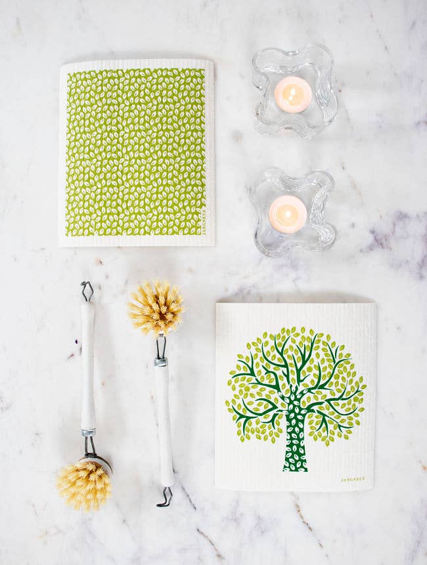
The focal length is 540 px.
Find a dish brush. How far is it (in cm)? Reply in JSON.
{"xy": [90, 466], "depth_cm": 56.9}
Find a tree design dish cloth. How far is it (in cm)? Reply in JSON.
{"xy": [295, 396], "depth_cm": 57.6}
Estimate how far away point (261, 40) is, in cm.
58.1
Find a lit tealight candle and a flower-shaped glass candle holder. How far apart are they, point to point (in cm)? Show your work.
Lit tealight candle: at (293, 94), depth ≈ 54.9 cm
Flower-shaped glass candle holder: at (294, 90), depth ≈ 54.9 cm
Difference across the image ≈ 0.5 cm
Depth difference = 54.9 - 54.9 = 0.0 cm
Straight-line distance = sqrt(difference across the image^2 + depth difference^2) = sqrt(0.5^2 + 0.0^2) = 0.5 cm
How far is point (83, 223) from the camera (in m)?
0.579
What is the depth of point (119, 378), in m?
0.591
